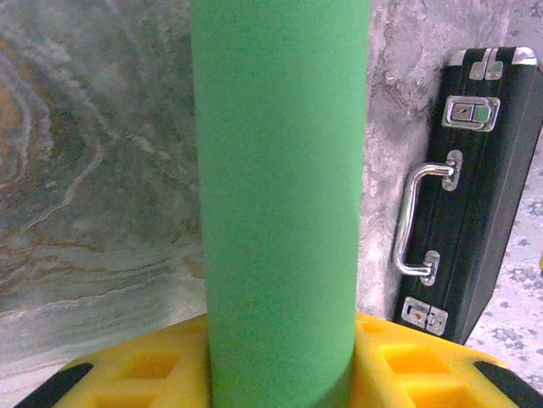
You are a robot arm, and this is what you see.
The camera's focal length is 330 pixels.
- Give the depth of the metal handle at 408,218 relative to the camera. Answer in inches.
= 11.5
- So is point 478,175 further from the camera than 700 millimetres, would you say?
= no
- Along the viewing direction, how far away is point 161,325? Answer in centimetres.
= 13.2
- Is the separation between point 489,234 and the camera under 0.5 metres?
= yes
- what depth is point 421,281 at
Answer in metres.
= 0.323
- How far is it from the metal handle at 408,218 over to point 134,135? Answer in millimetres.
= 250
